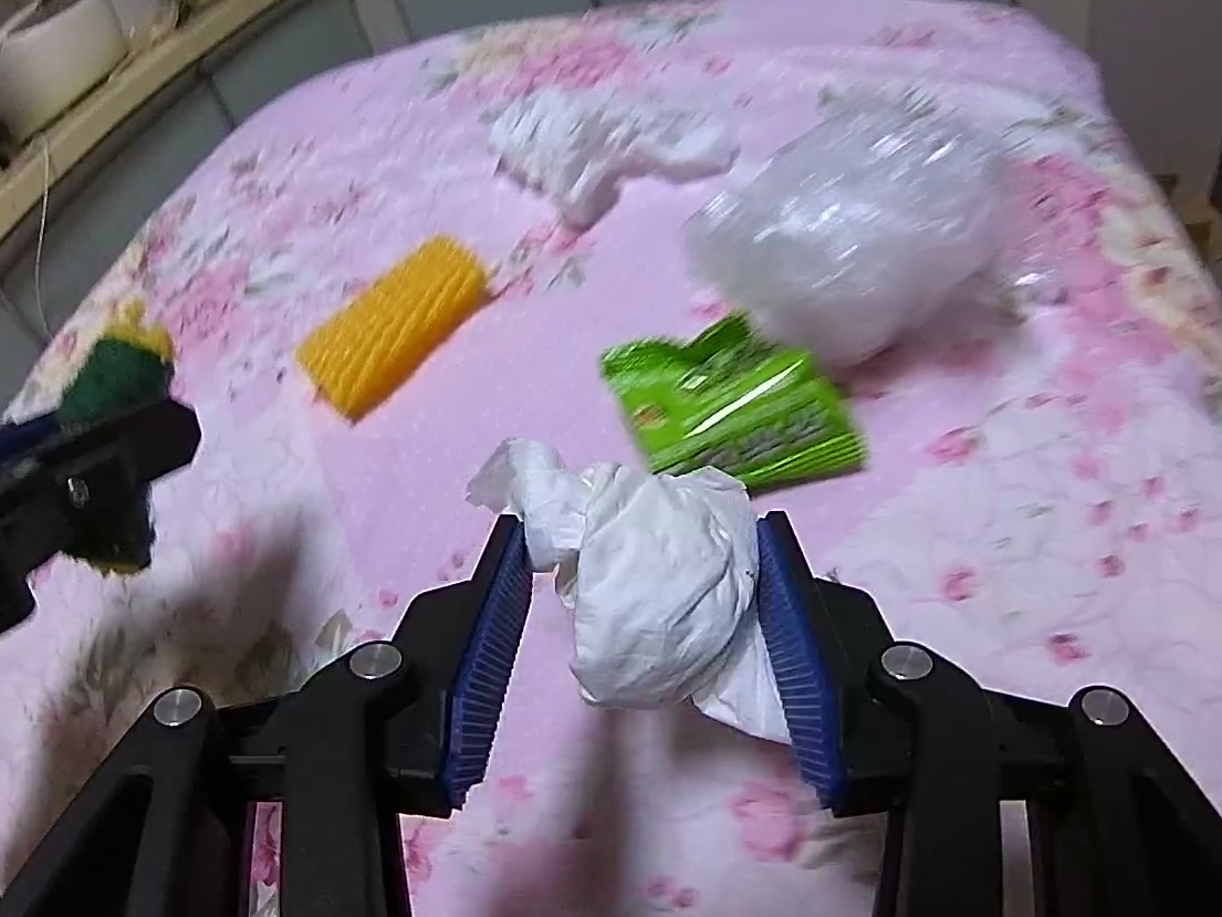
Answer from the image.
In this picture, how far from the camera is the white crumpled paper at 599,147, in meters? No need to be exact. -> approx. 0.28 meters
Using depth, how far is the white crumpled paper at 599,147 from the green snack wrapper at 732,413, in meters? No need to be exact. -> approx. 0.16 meters
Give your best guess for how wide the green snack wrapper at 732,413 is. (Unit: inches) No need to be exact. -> approx. 2 inches
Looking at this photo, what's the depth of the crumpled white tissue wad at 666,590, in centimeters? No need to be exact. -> approx. 10 centimeters
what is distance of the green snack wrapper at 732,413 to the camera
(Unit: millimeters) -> approx. 169 millimeters
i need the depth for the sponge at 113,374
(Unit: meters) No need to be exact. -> approx. 0.13 meters
